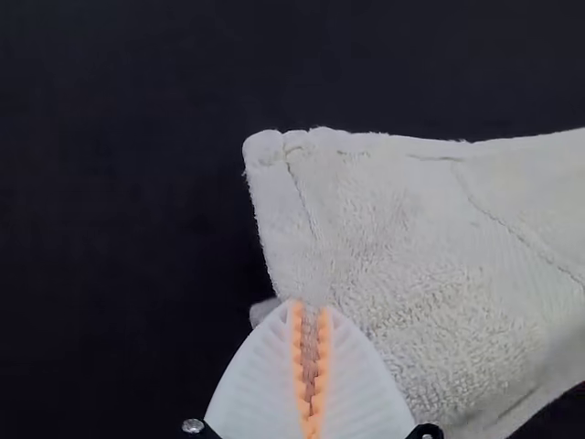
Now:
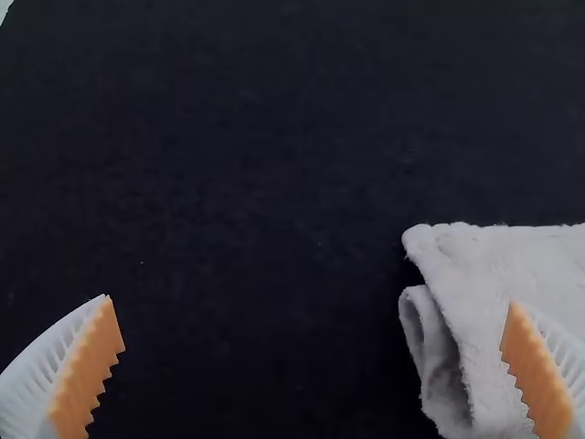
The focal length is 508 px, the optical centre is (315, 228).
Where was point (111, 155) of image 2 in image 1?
out of view
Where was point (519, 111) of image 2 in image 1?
[387, 50]
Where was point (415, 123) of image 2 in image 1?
[254, 98]
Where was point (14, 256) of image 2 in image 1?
out of view
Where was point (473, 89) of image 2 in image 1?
[326, 37]
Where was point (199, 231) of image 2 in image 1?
[41, 282]
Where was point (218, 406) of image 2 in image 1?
out of view
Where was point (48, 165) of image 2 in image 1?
out of view
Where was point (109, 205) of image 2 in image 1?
out of view
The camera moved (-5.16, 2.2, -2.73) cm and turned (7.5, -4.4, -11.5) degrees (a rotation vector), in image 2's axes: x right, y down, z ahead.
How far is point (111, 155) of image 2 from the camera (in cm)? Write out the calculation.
Match in image 1: out of view, so can't triangulate
Depth by eye ≈ 21.7 cm
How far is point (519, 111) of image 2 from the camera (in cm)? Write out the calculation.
Match in image 1: (387, 50)
Lens distortion: too large to triangulate
Depth by eye ≈ 26.6 cm
